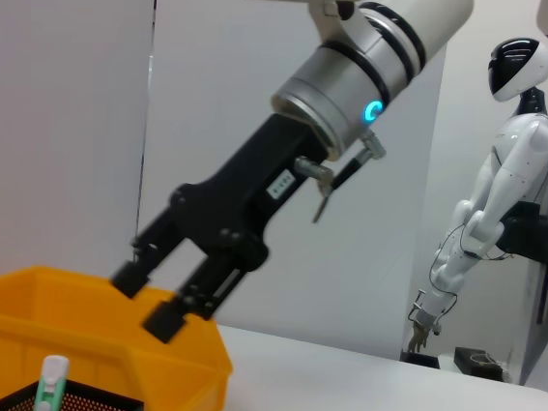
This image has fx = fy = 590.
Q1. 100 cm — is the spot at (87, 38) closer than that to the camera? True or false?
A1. True.

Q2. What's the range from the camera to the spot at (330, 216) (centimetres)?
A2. 80.3 cm.

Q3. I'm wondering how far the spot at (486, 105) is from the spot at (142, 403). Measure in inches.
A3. 88.7 in.

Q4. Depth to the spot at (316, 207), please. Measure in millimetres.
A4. 805 mm.

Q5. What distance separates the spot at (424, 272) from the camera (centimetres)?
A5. 242.0 cm.

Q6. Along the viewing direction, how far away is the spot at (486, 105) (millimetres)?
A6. 2344 mm.

